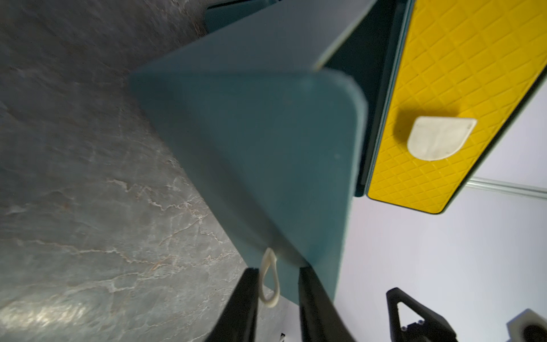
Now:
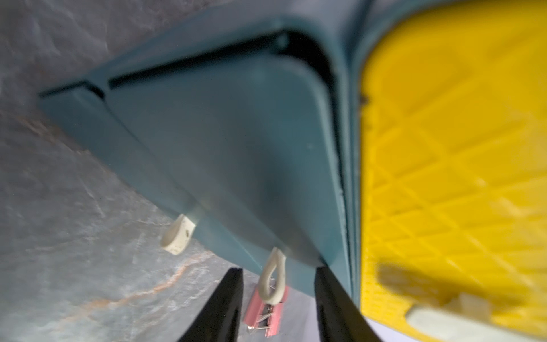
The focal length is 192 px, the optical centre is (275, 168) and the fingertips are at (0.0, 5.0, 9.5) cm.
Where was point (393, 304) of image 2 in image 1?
[399, 151]
